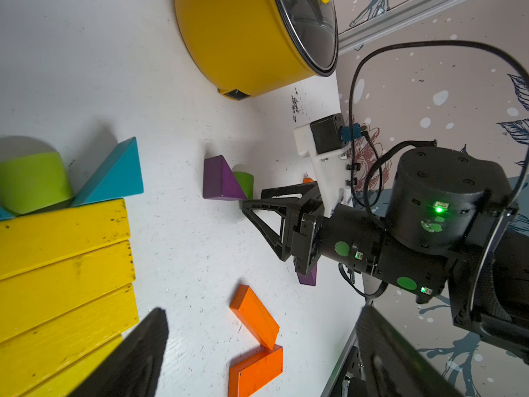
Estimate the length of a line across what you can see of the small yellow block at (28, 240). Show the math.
Real size ≈ 2.9 cm
Opposite edges: (24, 216), (34, 268)
Size in the image = √((34 − 24)² + (268 − 216)²) = 53 px
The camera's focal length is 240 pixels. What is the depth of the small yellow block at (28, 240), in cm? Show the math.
Depth = focal length × real size ÷ size in the image = 240 × 2.9 ÷ 53 = 13.1 cm
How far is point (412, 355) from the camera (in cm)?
6.9
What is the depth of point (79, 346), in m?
0.153
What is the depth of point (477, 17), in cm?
56.1
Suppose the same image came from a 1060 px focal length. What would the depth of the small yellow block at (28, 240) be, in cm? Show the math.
Depth = focal length × real size ÷ size in the image = 1060 × 2.9 ÷ 53 = 58.0 cm
